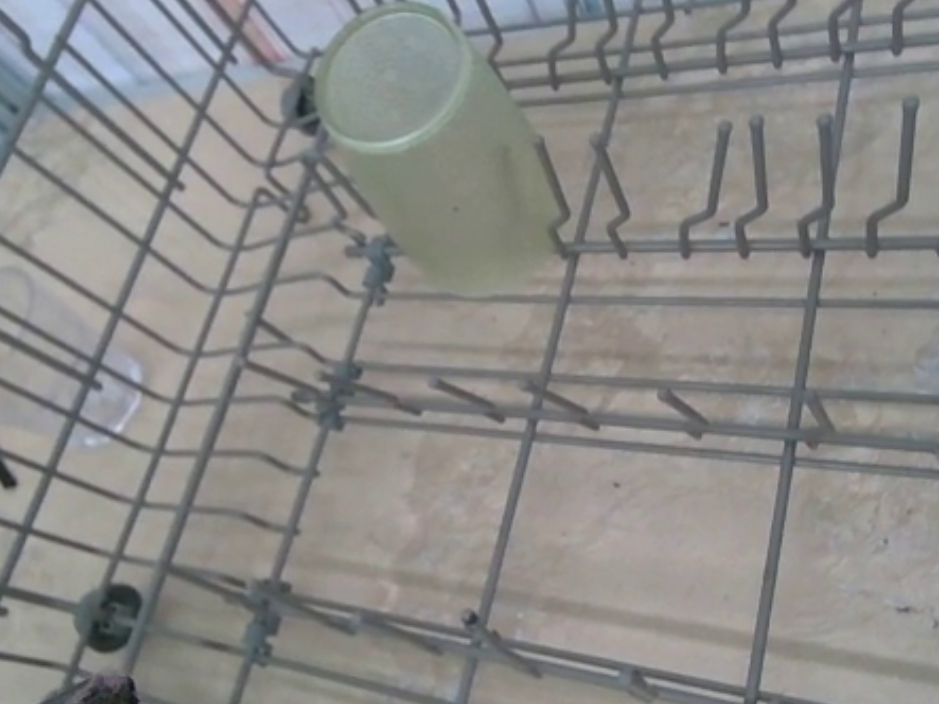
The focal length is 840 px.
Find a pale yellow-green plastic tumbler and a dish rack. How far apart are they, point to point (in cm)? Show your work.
Pale yellow-green plastic tumbler: at (431, 134), depth ~ 28.1 cm
Dish rack: at (808, 100), depth ~ 41.6 cm
Difference in the image plane ~ 18.6 cm
Depth difference = 41.6 - 28.1 = 13.5 cm
Straight-line distance = sqrt(difference in the image plane**2 + depth difference**2) = sqrt(18.6**2 + 13.5**2) = 23.0 cm
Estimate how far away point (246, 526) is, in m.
0.444
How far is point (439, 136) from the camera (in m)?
0.283
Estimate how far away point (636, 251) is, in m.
0.411
